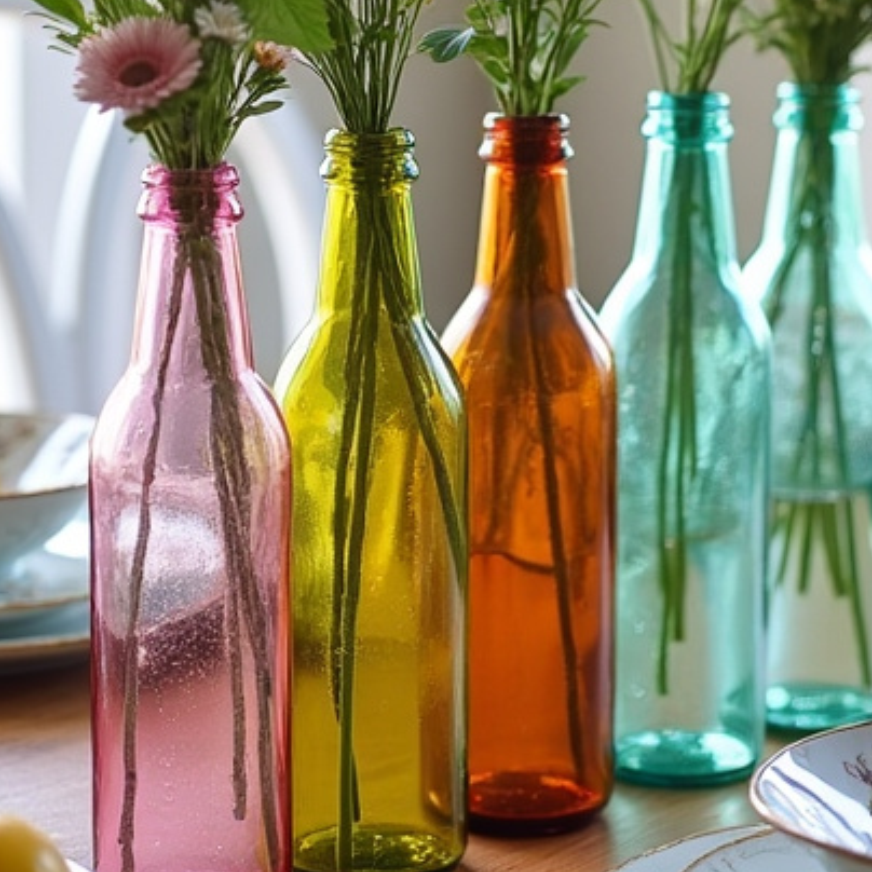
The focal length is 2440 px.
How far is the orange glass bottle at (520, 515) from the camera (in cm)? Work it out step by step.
Opposite edges: (515, 118), (556, 827)
True span ≈ 26.2 cm
Span in the image = √((556 − 515)² + (827 − 118)²) = 710 px
Distance from the camera = focal length × true span ÷ span in the image = 2440 × 26.2 ÷ 710 = 90.0 cm
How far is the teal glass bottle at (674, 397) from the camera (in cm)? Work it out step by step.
Opposite edges: (674, 96), (701, 784)
True span ≈ 27.5 cm
Span in the image = √((701 − 674)² + (784 − 96)²) = 689 px
Distance from the camera = focal length × true span ÷ span in the image = 2440 × 27.5 ÷ 689 = 97.4 cm
